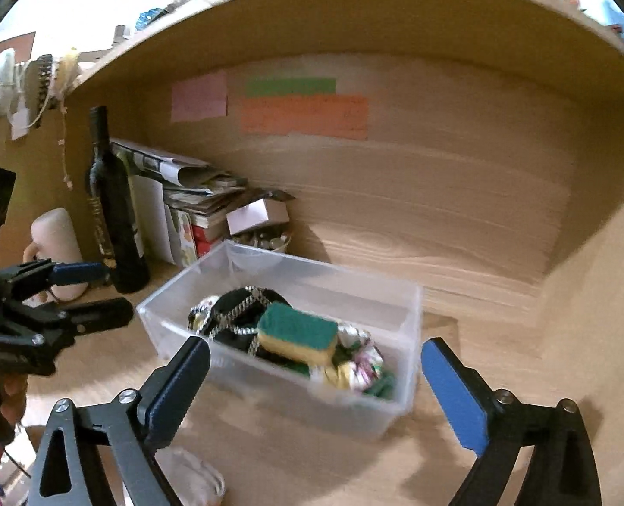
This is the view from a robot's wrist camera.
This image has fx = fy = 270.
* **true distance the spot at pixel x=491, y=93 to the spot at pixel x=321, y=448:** 44 centimeters
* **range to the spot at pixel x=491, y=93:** 24 centimeters
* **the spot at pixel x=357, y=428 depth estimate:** 18 centimeters
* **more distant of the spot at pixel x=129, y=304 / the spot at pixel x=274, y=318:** the spot at pixel x=274, y=318
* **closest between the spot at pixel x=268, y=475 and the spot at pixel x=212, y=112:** the spot at pixel x=268, y=475
